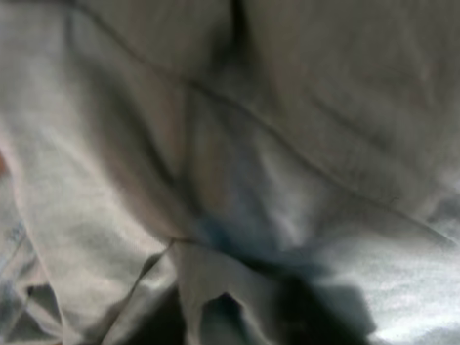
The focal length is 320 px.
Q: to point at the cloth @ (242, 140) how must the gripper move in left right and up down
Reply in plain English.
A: Translate 2 mm right and 46 mm up.
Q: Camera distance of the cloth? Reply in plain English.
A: About 79 mm from the camera.
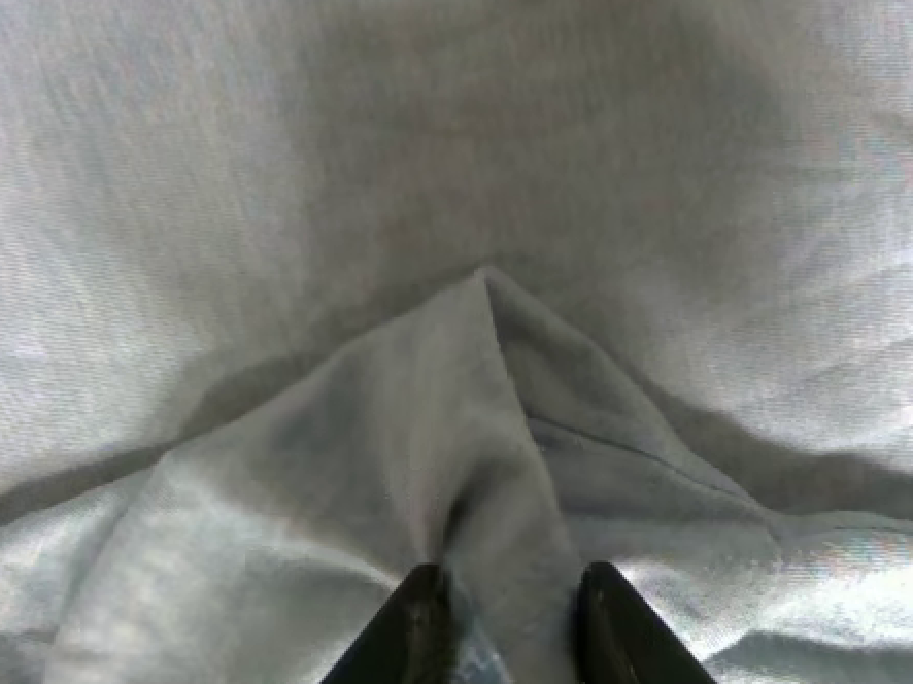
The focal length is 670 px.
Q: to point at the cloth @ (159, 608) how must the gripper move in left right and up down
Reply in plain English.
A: Translate 64 mm left and 22 mm down.
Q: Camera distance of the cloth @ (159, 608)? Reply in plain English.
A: About 121 mm from the camera.
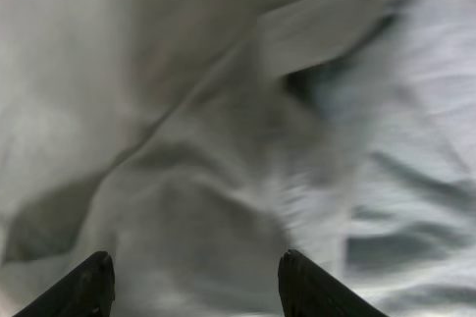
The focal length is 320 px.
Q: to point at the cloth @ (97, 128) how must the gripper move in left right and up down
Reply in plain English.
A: Translate 42 mm left and 22 mm up.
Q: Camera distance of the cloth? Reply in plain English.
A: About 137 mm from the camera.
